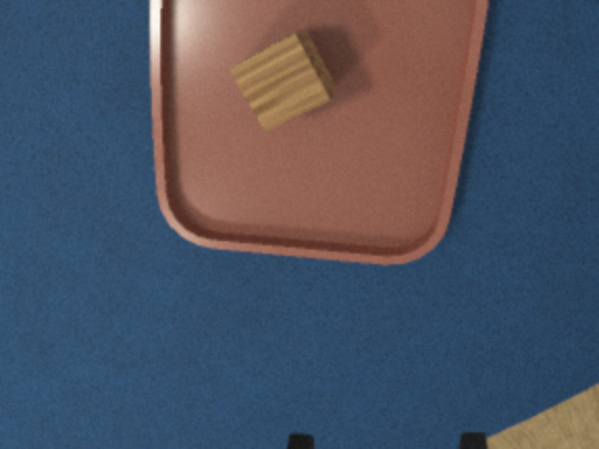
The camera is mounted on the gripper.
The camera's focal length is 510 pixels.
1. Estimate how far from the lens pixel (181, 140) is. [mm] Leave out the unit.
383
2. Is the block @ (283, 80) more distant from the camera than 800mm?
no
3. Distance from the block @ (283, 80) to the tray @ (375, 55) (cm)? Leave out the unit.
7.4
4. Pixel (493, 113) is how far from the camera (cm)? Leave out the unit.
34.5
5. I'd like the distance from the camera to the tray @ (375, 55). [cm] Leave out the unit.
33.6
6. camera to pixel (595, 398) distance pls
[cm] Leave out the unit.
157.7
